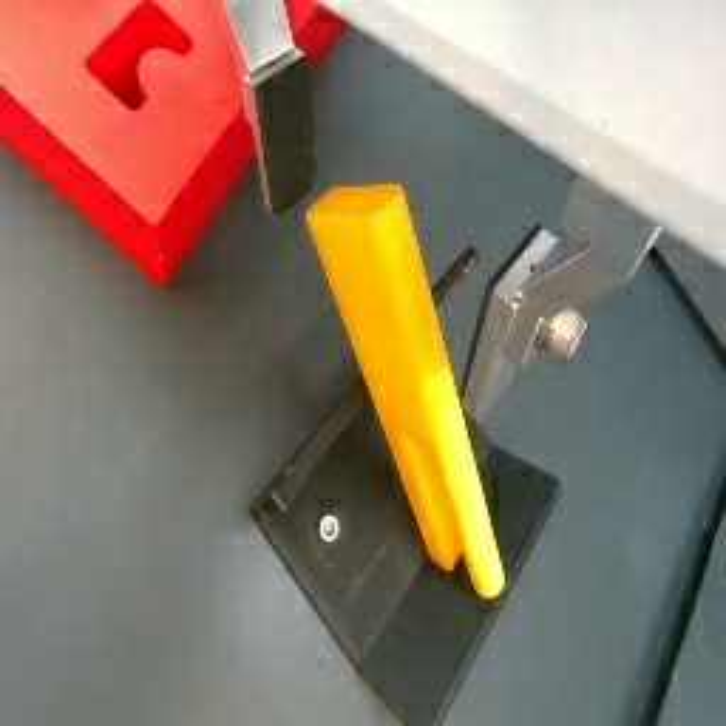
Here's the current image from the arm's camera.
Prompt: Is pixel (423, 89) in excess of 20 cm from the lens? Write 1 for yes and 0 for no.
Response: 1

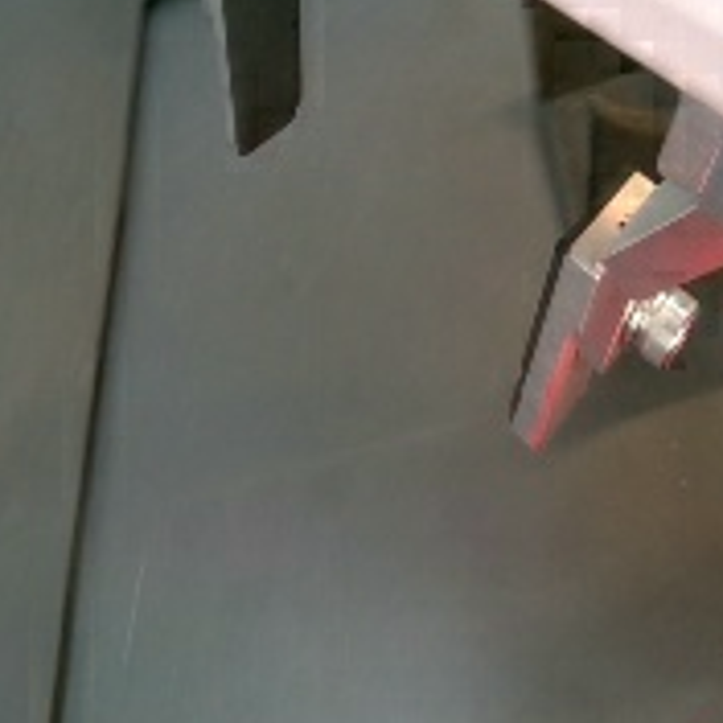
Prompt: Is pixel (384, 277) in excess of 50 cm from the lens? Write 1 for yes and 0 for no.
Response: 0

